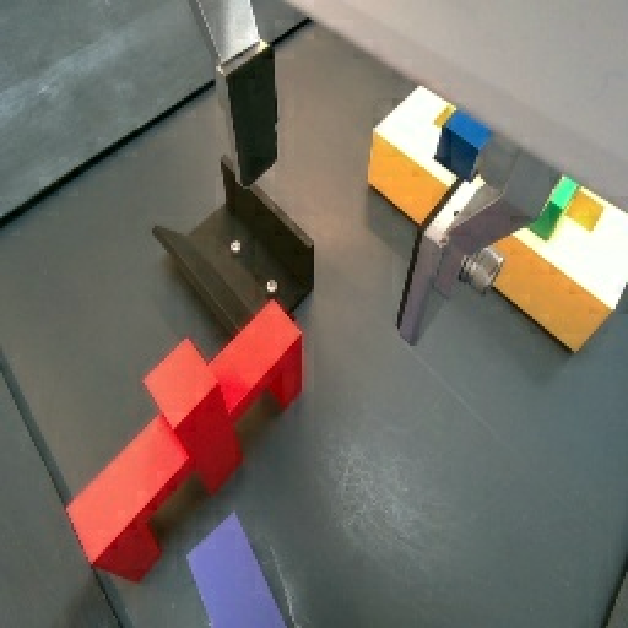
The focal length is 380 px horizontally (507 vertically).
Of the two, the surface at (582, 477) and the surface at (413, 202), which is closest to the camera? the surface at (582, 477)
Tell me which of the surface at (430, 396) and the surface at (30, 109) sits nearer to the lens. the surface at (430, 396)
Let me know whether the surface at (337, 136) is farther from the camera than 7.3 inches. yes
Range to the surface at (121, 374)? 12.7 inches
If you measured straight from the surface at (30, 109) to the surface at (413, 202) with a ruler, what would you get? 16.0 inches
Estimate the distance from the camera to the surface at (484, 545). 10.5 inches
